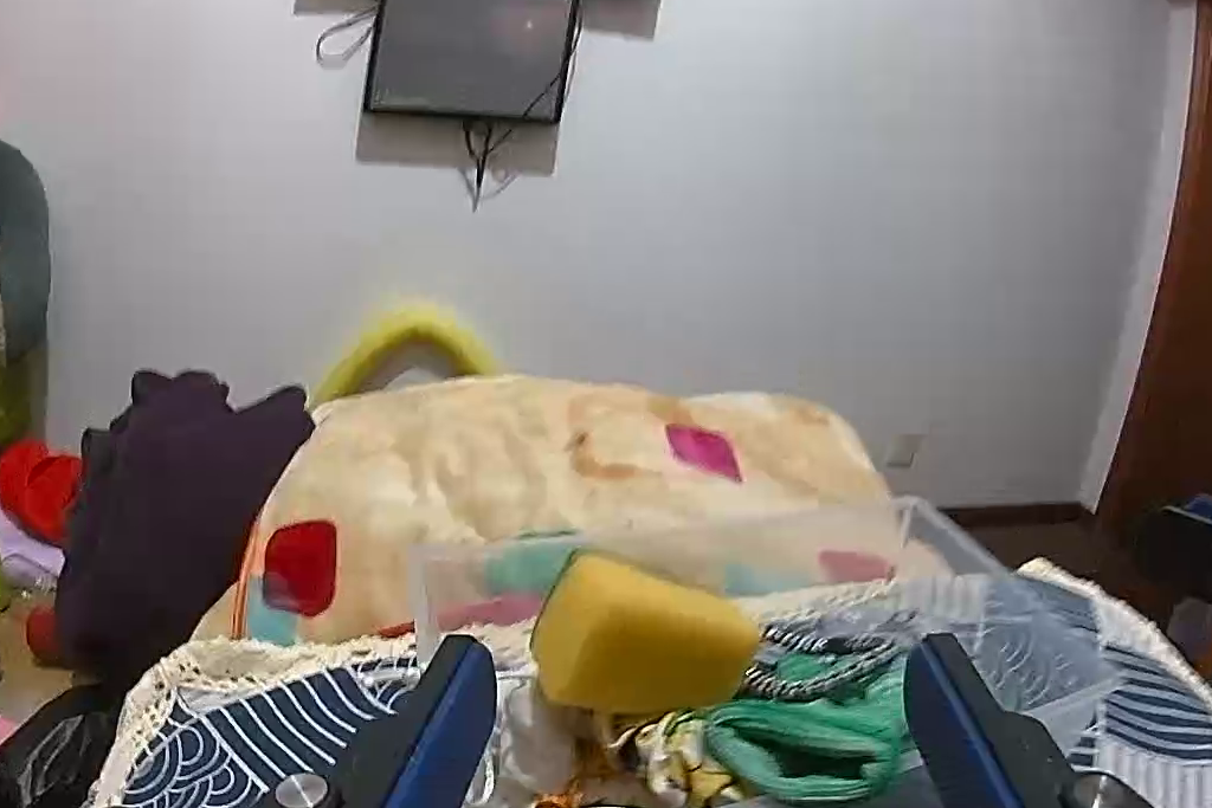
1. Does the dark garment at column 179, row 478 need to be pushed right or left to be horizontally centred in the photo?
Right.
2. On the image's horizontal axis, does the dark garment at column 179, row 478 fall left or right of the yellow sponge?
Left.
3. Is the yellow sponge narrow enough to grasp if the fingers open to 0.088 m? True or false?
True.
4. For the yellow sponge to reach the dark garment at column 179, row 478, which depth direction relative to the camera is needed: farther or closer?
Farther.
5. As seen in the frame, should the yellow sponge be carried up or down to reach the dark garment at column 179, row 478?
Up.
